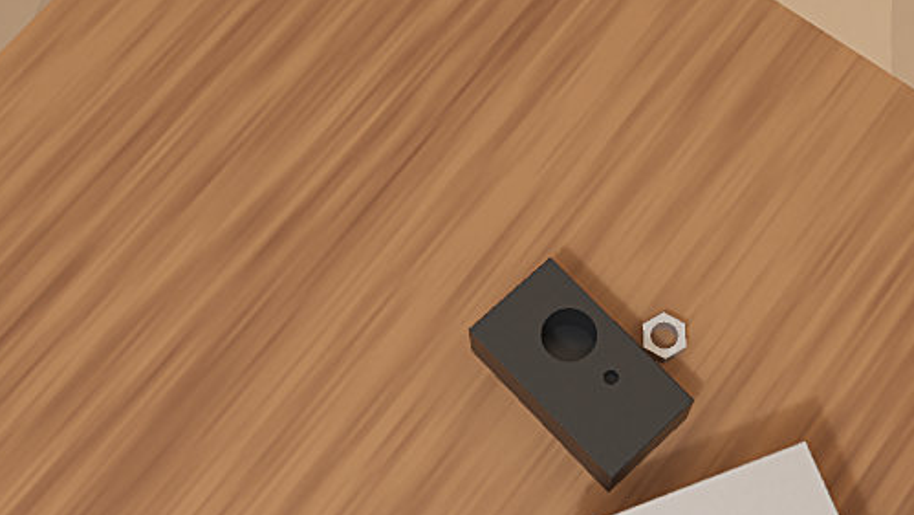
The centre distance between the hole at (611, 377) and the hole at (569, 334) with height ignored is 2 cm.
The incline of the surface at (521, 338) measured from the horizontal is 0 deg.
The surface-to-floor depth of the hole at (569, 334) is 2 cm.
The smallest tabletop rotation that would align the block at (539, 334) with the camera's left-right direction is 48 deg.
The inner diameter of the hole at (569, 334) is 2 cm.
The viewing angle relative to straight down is 20 deg.
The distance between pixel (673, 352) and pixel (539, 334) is 5 cm.
